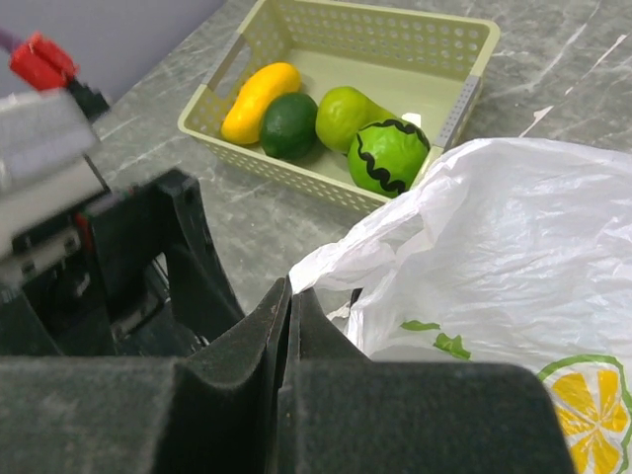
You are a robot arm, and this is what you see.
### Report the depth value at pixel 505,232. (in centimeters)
21.0

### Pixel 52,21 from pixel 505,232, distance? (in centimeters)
65.9

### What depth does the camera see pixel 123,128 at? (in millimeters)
641

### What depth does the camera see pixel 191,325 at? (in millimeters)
263

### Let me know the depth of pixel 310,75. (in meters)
0.558

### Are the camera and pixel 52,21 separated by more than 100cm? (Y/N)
N

